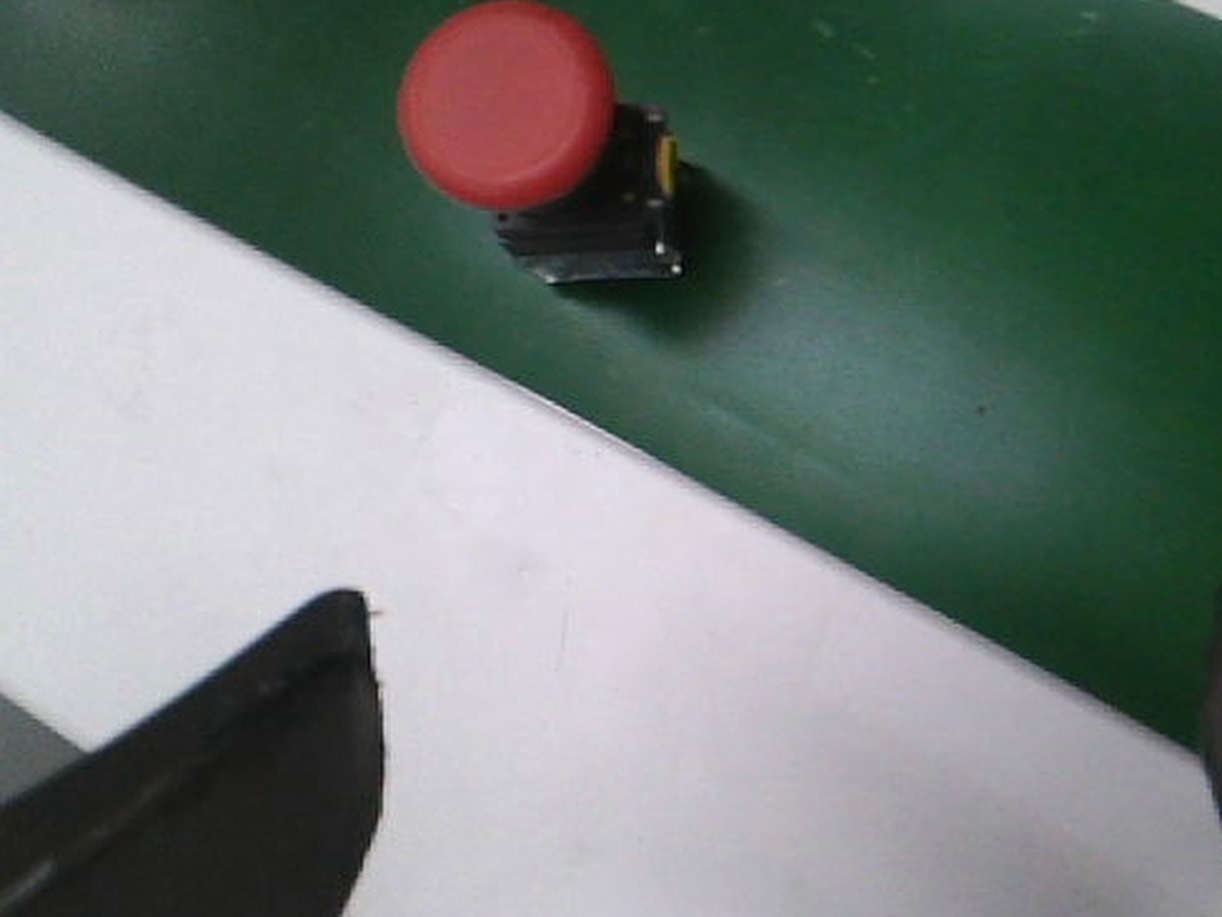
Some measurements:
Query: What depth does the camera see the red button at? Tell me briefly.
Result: Estimated at 0.211 m.
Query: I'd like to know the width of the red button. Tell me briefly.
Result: Somewhere near 0.036 m.
